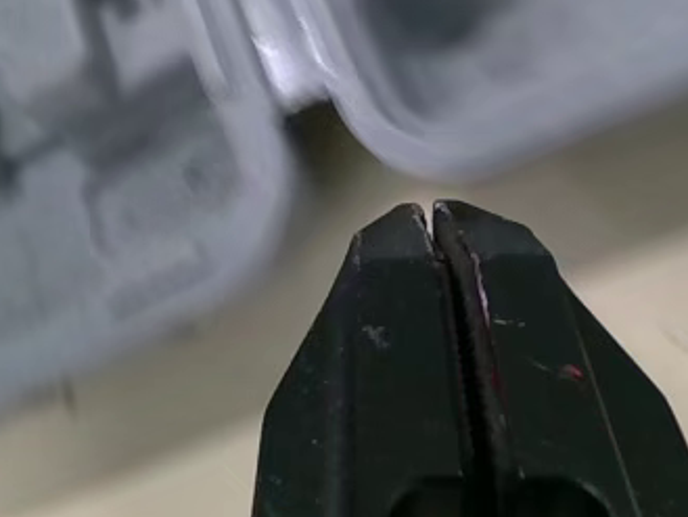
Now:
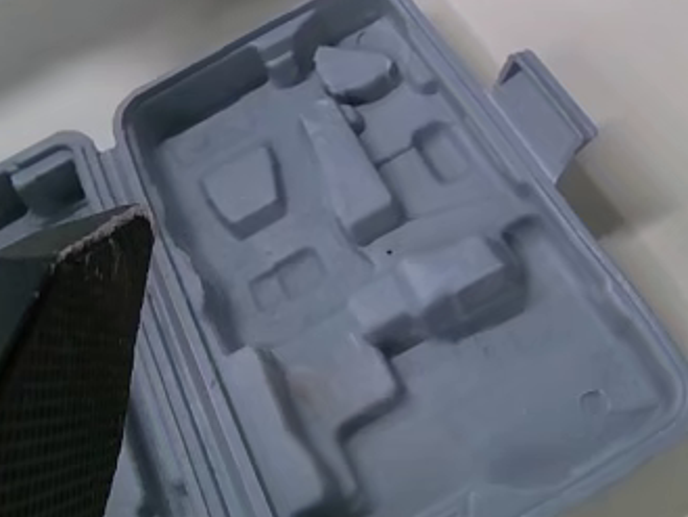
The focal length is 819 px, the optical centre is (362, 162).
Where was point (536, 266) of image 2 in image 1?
out of view
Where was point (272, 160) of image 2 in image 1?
out of view
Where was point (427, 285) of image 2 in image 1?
out of view
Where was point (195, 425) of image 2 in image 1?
out of view
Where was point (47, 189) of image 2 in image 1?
out of view
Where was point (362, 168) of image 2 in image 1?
out of view
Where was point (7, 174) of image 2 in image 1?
out of view
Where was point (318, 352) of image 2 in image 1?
out of view
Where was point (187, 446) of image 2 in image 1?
out of view
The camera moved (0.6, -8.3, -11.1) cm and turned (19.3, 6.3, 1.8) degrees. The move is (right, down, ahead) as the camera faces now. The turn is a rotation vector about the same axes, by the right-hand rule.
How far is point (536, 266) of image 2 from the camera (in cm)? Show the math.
Match in image 1: out of view, so can't triangulate
Depth by eye ≈ 25.5 cm
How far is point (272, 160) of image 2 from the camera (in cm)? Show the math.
Match in image 1: out of view, so can't triangulate
Depth by eye ≈ 29.9 cm
